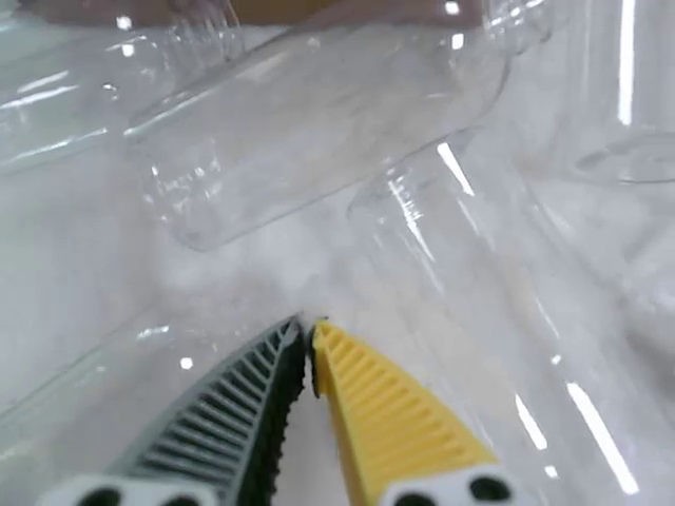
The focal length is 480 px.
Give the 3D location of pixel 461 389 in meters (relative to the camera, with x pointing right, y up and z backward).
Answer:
(0.034, -0.037, -0.132)

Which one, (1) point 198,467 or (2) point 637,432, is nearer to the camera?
(1) point 198,467

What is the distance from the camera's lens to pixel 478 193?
0.137 meters

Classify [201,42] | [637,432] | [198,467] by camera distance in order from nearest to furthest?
[198,467] < [637,432] < [201,42]

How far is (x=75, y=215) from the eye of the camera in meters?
0.165

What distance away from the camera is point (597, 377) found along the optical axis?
0.126 meters

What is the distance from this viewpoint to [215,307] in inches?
5.90

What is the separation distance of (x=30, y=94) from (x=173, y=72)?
0.190 ft

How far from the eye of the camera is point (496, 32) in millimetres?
139

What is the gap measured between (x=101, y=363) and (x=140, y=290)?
25mm

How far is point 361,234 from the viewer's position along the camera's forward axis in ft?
0.469

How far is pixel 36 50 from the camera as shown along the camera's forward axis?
0.173m

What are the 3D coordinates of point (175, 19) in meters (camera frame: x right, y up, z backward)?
(-0.055, 0.080, -0.161)

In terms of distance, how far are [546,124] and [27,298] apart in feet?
0.582

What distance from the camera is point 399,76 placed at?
5.68 inches

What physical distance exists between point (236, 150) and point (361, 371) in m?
0.084

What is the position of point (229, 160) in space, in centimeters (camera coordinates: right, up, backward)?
(-3.5, 3.1, -15.3)

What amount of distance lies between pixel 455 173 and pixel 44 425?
5.70 inches

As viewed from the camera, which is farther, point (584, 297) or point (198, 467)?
point (584, 297)

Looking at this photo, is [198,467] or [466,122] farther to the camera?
[466,122]

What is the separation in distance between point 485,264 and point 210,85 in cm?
10.4

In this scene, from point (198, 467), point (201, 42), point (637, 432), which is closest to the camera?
point (198, 467)

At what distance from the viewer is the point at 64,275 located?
0.164 metres
